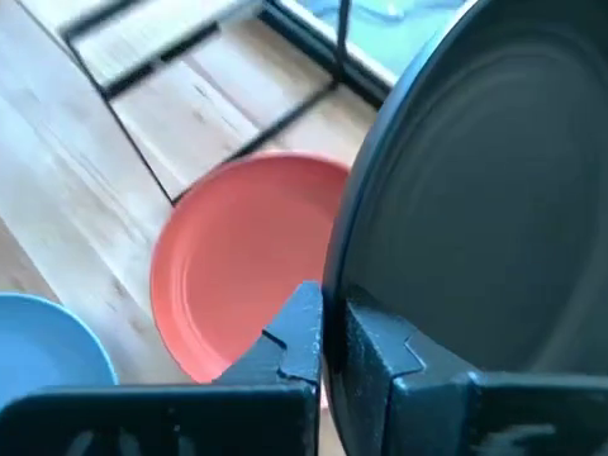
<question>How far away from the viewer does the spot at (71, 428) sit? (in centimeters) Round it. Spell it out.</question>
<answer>three centimetres</answer>
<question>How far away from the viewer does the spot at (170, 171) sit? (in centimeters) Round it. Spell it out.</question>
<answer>thirty-seven centimetres</answer>
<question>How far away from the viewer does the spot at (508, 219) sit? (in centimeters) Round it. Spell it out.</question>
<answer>sixteen centimetres</answer>
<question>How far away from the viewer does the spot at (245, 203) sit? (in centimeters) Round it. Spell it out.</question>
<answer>thirty-four centimetres</answer>
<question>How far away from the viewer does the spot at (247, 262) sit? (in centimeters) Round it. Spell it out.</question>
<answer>thirty-three centimetres</answer>
